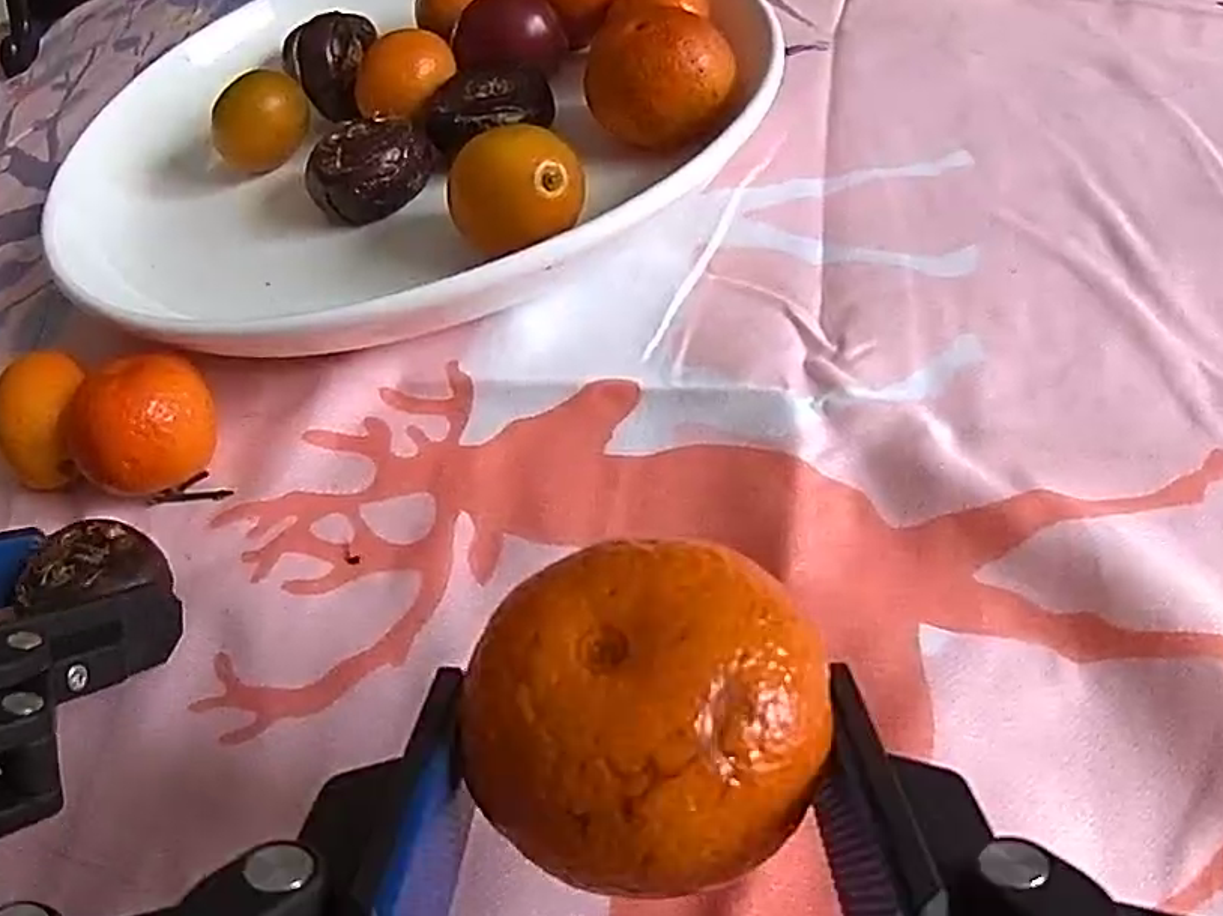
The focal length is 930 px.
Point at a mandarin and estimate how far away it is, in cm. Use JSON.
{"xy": [645, 718], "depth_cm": 9.7}
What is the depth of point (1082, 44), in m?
0.310
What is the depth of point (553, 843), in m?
0.098
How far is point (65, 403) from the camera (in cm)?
20.8
